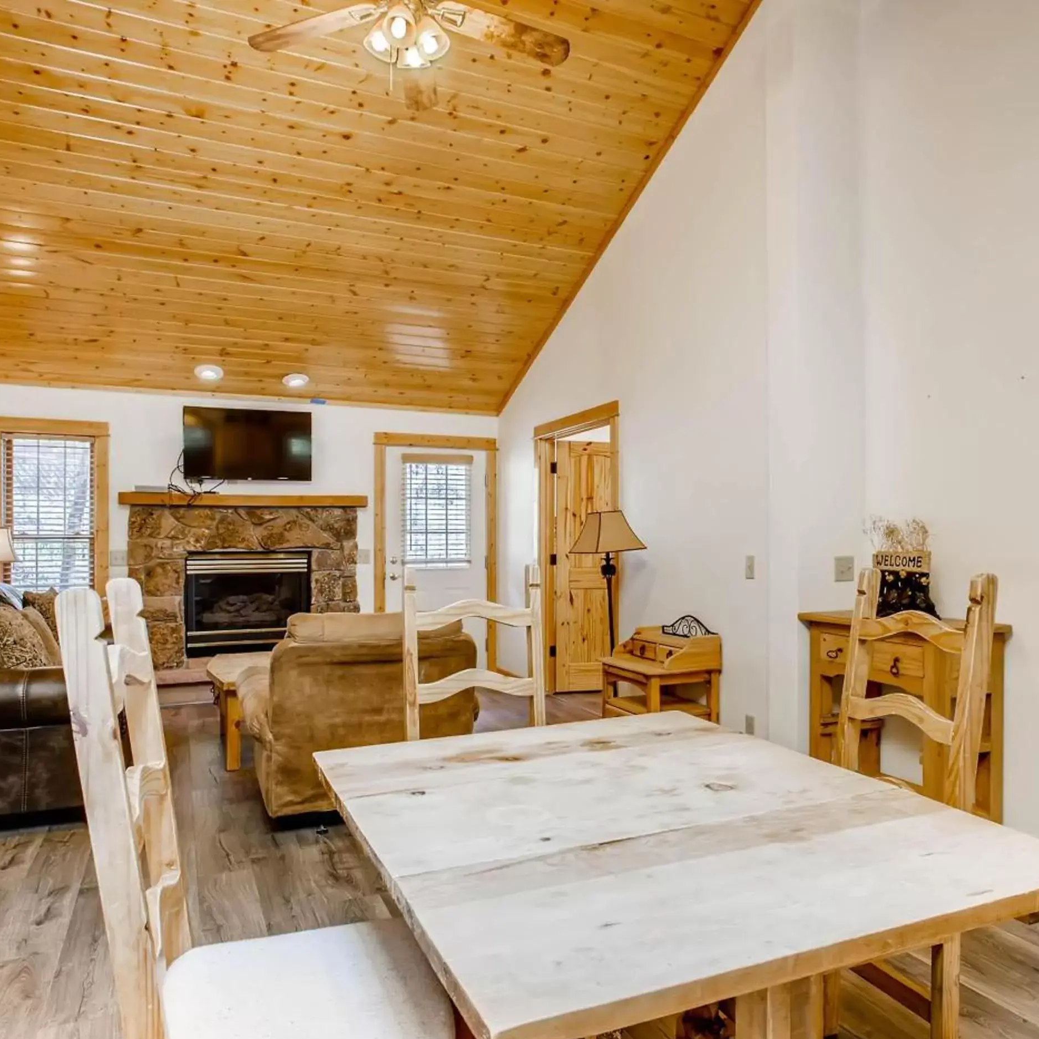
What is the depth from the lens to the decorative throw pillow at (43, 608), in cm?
528.1
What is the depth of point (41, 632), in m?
4.42
